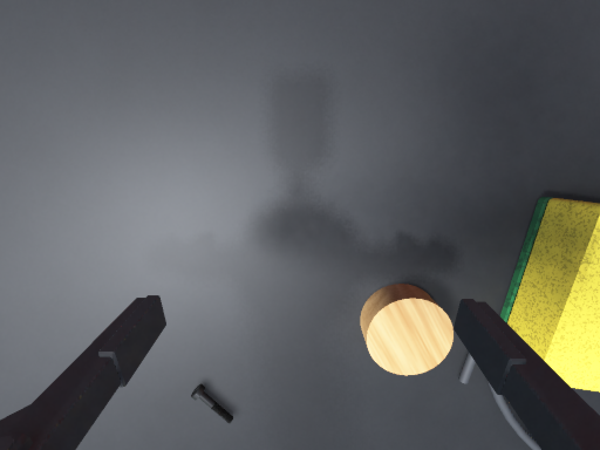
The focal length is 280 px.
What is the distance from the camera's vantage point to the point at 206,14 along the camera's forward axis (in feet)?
0.481

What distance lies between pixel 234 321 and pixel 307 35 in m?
0.175

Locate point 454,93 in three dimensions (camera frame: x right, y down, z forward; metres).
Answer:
(0.085, -0.072, 0.151)

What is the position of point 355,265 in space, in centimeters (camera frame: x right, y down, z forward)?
(3.5, 2.5, 17.3)

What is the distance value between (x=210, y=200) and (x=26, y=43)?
12.9cm

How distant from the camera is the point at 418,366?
164 millimetres

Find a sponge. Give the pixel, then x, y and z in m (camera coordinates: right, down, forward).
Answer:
(560,290), at (0.132, 0.033, 0.140)

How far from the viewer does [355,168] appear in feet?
0.528

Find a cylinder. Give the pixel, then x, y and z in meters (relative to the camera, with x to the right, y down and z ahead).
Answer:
(406, 329), at (0.061, 0.060, 0.159)

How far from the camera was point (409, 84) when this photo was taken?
15.1cm

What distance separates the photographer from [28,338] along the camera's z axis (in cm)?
18.9

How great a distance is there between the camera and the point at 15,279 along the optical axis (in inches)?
7.12

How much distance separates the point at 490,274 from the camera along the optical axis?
0.564ft

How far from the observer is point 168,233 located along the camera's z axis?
0.564ft

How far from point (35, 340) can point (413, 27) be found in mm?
306

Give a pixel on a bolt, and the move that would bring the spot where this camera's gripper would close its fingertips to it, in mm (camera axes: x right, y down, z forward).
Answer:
(211, 402), offset (-63, 90, 88)

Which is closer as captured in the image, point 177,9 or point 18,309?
point 177,9

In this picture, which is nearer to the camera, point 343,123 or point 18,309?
point 343,123

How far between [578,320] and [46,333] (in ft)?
1.034
